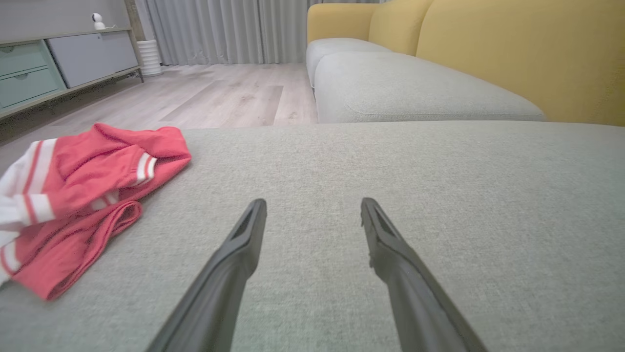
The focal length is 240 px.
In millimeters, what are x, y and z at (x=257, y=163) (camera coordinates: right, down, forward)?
(-65, -27, 279)

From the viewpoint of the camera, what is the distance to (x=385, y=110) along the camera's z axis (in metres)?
0.58

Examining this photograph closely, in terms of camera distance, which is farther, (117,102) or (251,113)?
(117,102)

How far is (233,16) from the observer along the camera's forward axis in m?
3.03

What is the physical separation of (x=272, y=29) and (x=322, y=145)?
352.2cm

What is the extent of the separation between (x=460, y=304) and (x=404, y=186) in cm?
11.4

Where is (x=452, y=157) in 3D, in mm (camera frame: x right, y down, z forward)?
(163, -35, 277)

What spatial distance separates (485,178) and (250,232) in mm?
254

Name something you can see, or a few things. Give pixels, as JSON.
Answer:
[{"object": "low cabinet", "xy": [49, 64]}]

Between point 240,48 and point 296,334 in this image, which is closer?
point 296,334

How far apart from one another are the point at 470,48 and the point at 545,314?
1.16 meters

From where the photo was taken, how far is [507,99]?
62.4 cm

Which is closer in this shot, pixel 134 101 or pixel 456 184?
pixel 456 184

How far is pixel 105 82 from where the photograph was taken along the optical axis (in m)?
2.28

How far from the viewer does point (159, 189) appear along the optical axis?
241 millimetres

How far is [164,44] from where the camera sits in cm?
313.9

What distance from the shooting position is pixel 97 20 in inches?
78.04

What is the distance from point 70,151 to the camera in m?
0.23
